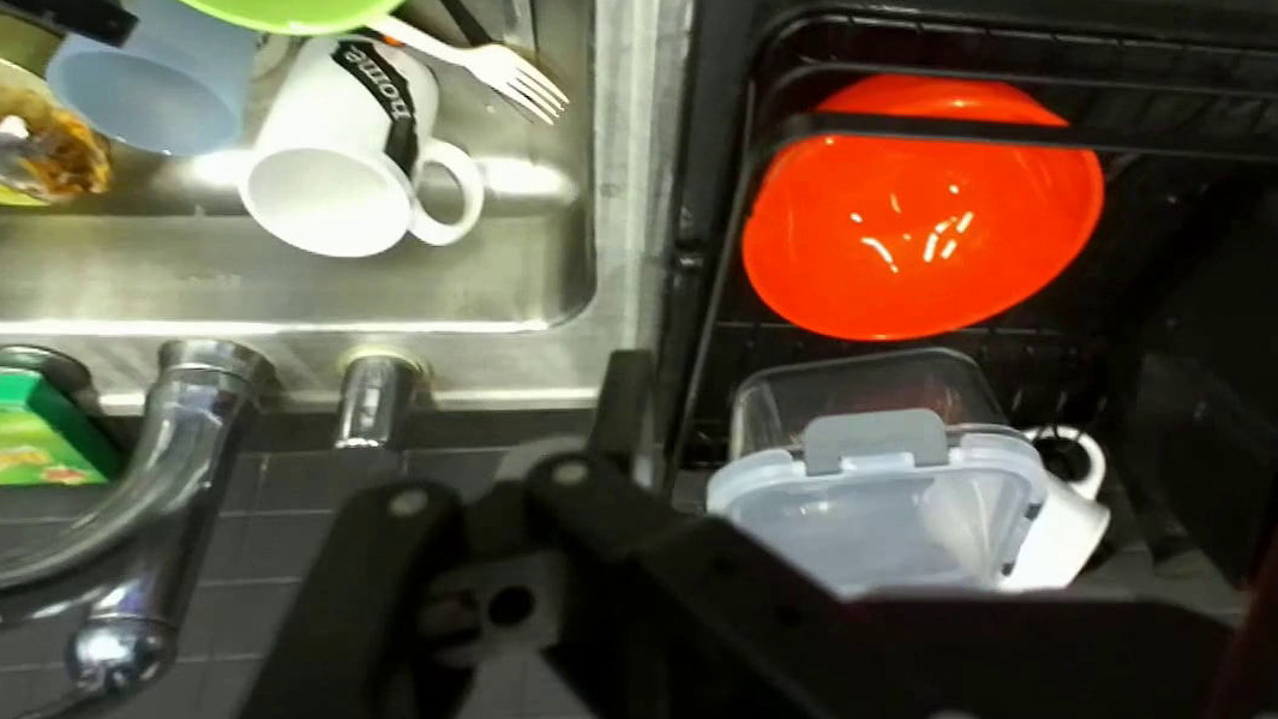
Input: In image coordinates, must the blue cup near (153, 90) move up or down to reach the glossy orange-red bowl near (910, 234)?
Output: Down.
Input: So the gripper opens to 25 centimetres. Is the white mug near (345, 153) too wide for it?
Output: No.
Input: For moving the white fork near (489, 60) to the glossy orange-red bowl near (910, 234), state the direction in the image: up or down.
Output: Down.
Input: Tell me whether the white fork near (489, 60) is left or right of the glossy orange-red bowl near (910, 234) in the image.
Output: Left.
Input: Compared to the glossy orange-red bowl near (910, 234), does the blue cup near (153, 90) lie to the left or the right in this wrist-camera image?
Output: Left.
